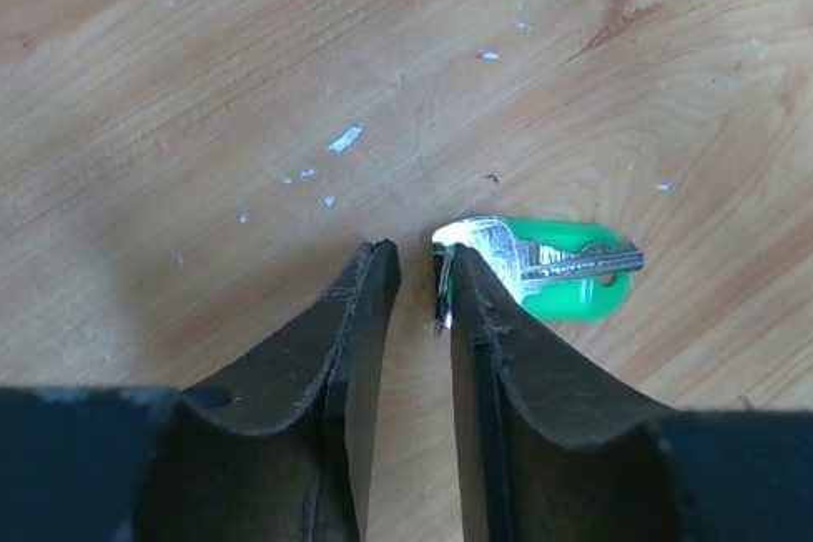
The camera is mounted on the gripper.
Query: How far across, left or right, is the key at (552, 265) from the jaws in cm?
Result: right: 3.1
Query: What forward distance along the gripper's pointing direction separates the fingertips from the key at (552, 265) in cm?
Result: 0.5
